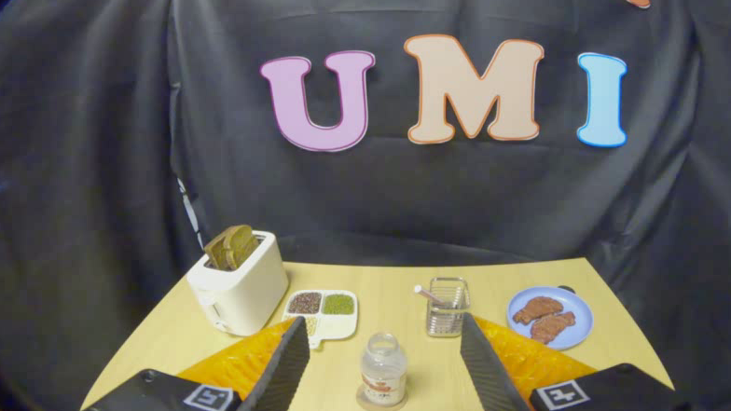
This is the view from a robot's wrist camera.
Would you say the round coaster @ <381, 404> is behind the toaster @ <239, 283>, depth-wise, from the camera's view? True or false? False.
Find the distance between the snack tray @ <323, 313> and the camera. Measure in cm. Roughly 57.7 centimeters.
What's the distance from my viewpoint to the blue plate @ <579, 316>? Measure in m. Close to 0.472 meters.
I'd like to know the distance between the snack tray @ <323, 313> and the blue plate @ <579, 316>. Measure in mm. They're about 530 millimeters apart.
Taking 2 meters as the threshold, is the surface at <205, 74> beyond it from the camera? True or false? False.
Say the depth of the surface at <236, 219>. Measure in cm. Roughly 90.0 centimeters from the viewpoint.
